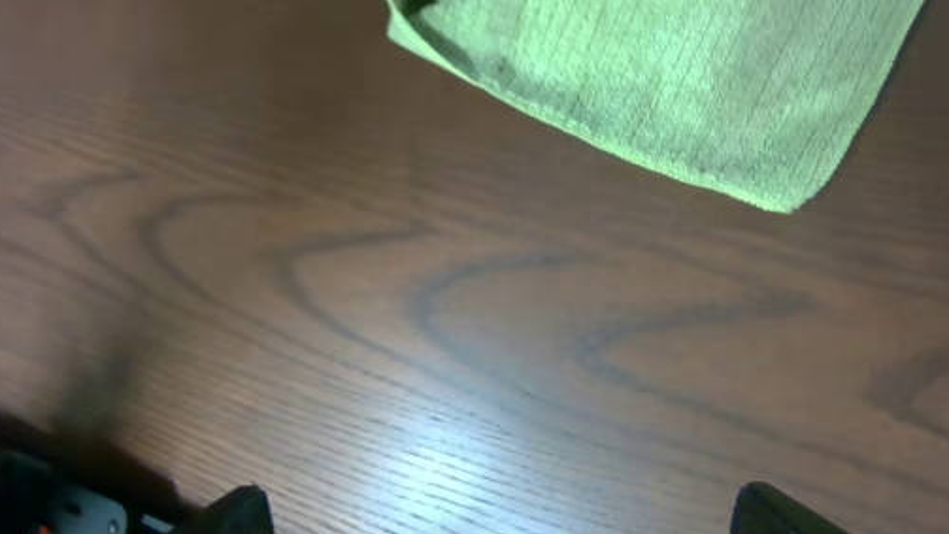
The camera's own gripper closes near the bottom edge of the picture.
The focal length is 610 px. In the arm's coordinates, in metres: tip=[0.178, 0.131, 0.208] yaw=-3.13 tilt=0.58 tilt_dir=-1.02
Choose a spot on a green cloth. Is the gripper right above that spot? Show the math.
Green cloth: pixel (712, 70)
Where the gripper would land: (636, 404)
Error right in the picture ≈ 0.038 m
Error up in the picture ≈ 0.164 m
Picture right, in the arm's axes = (cos(yaw), sin(yaw)) = (cos(-3.13), sin(-3.13)) = (-1.000, -0.012)
Picture up, in the arm's axes = (-sin(yaw), cos(yaw)) = (0.012, -1.000)
Move = error right × picture right + error up × picture up = 0.038 × (-1.000, -0.012) + 0.164 × (0.012, -1.000) = (-0.036, -0.164) m
Target = tip + move = (0.178, 0.131) + (-0.036, -0.164) = (0.142, -0.033) m
Length of the move = √((-0.036)² + (-0.164)²) = 0.168 m
Lined up (within 0.02 m)? 0.168 ≥ 0.02, so no
